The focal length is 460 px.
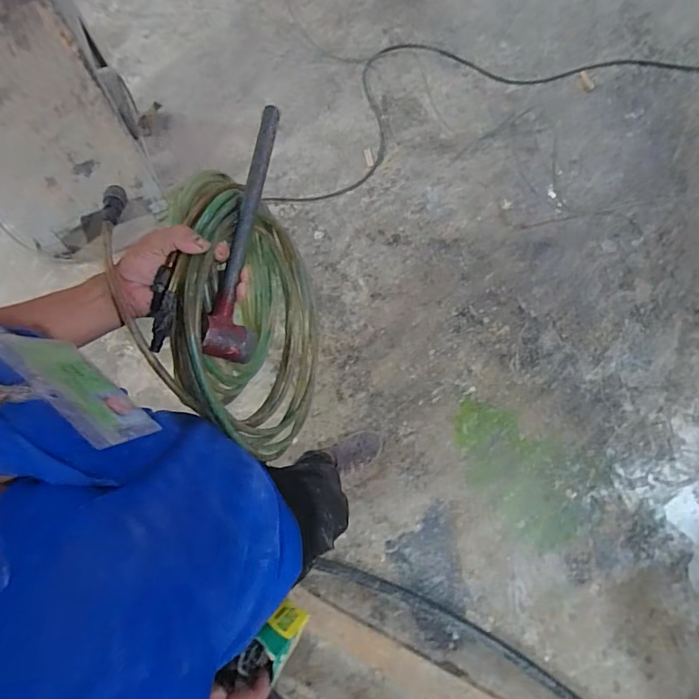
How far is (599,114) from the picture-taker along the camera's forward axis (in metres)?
1.750

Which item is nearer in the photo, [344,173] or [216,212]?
[216,212]

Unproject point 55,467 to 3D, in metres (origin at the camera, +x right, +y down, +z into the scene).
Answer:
(-0.161, 0.065, 0.248)

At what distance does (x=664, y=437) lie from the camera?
1.450 meters

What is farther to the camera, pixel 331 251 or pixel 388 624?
pixel 331 251

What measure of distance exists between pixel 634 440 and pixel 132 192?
1.915m

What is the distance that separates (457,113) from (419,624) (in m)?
1.779

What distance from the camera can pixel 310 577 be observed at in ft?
4.318

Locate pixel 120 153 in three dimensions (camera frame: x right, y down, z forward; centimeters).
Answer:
(-77.2, -66.0, 153.4)

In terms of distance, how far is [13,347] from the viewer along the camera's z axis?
0.302 meters

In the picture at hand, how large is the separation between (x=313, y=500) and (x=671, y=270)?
60.86 inches

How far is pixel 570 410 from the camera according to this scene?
1.468 meters

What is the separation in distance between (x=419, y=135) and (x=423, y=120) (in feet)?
0.230

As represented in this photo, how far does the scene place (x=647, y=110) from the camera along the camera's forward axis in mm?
1770

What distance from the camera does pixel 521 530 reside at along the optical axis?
4.530 ft

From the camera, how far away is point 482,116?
5.773 feet

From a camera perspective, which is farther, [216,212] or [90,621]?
[216,212]

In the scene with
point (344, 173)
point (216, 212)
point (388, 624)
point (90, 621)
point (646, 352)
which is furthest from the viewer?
point (344, 173)

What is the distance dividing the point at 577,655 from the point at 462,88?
1.968m

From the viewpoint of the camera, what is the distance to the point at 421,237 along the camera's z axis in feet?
5.397

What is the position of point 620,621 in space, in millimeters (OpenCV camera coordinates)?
(785, 789, 1318)

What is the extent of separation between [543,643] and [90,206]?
2027 millimetres

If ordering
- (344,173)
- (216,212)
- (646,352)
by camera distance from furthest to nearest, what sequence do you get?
(344,173) → (646,352) → (216,212)
